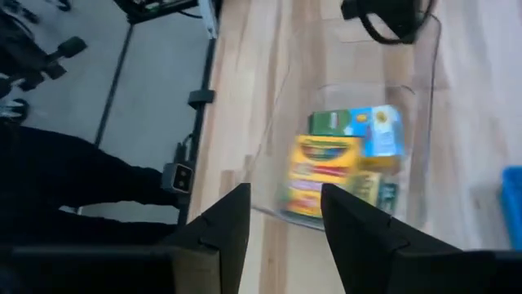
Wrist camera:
Q1. How much do I need to move up or down, in my own frame, to center the gripper on the blue basket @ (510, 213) (centimetres)? Digits only. Use signs: + is up.
A1. -10.2

Q2. What is the depth value of the blue basket (centimetres)? Digits only.
A2. 27.0

Q3. Side offset from my fingertips to the blue basket (centimetres)? Digits only. Use signs: + is right.
A3. +24.5

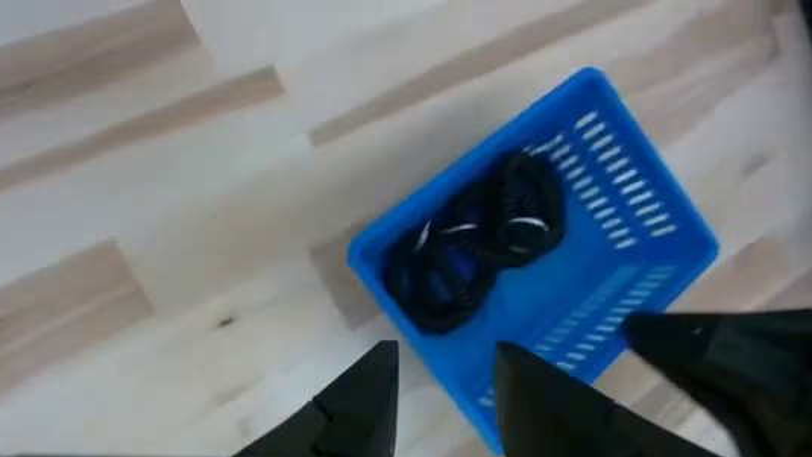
Q4. What is the depth value of the blue basket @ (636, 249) (centimetres)? Digits only.
A4. 27.1

Q5. Side offset from my fingertips to the blue basket (centimetres)? Digits only. Positive means right.
A5. +12.0

